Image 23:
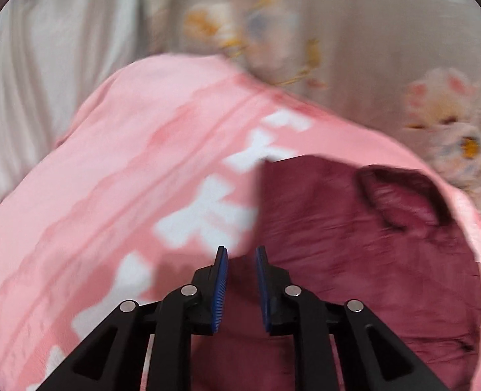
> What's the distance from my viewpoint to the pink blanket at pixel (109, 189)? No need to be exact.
around 251 millimetres
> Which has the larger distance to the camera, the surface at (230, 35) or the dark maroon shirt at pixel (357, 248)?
the surface at (230, 35)
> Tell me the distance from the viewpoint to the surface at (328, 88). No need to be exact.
around 395 millimetres
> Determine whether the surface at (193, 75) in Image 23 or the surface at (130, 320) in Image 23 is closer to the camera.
the surface at (130, 320) in Image 23
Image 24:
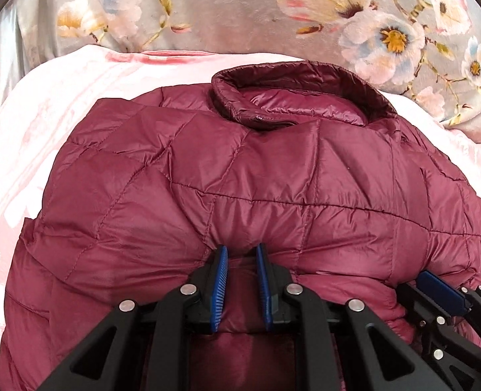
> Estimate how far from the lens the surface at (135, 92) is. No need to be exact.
around 270 millimetres
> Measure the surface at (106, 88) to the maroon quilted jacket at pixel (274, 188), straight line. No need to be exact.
around 354 millimetres
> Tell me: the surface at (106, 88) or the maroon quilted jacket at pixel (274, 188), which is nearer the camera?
the maroon quilted jacket at pixel (274, 188)
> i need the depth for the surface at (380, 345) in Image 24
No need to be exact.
around 43 millimetres
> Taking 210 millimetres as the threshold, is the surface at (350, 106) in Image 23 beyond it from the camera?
yes
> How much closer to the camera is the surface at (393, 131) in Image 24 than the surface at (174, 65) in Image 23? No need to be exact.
206 millimetres
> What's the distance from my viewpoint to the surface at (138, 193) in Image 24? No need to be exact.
around 119 millimetres
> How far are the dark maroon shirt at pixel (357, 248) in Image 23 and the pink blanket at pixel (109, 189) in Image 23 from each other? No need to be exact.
around 344 millimetres
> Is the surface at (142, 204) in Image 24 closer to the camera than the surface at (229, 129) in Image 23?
yes
